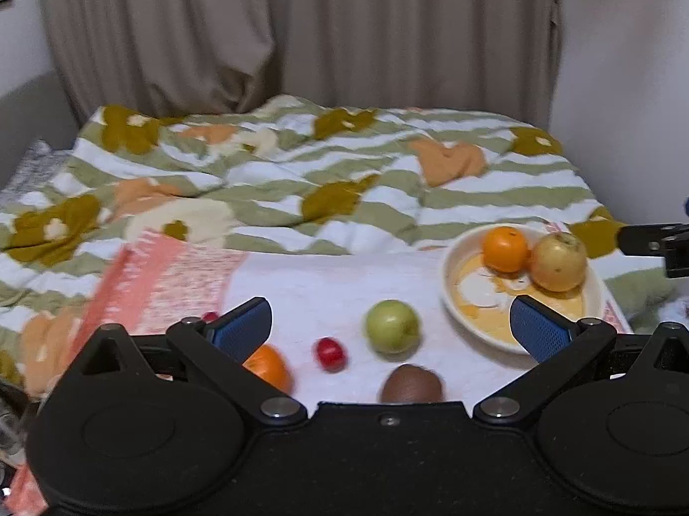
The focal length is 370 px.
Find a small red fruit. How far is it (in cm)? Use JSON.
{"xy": [330, 354], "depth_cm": 33.6}
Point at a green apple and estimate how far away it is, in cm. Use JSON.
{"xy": [393, 325], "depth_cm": 34.0}
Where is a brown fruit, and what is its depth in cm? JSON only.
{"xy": [412, 384], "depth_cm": 29.3}
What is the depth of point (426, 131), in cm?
119.0
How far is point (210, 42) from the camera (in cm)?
114.9
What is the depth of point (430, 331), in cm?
38.3
